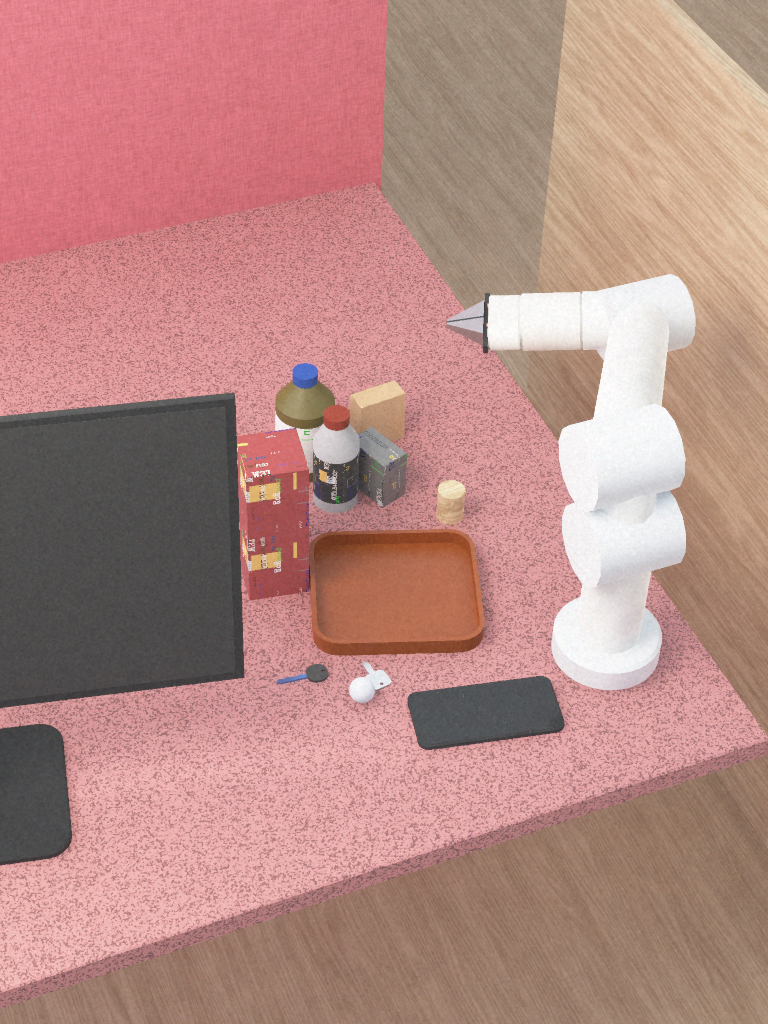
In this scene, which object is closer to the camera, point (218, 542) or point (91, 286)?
point (218, 542)

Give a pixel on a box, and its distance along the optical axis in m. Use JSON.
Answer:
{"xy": [379, 410], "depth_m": 2.357}

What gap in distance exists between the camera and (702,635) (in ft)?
9.373

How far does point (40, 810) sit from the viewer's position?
6.487 ft

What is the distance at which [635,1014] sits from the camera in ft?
8.629

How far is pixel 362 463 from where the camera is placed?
230.7cm

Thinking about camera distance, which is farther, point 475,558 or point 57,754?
point 475,558

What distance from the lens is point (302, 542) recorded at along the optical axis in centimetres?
216.2

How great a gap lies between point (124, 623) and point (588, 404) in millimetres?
1331

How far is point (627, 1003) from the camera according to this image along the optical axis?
2642 millimetres

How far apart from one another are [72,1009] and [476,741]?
2.819 ft

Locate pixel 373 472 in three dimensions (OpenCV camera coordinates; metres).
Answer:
(-0.012, -0.046, 2.298)

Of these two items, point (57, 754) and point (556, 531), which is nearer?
point (57, 754)

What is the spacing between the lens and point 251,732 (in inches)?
81.51

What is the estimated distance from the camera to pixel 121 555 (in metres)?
1.787

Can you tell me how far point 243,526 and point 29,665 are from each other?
37.0cm

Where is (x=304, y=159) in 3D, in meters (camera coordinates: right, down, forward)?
(-0.110, -0.489, 2.725)

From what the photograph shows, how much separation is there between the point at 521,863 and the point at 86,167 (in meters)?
1.141
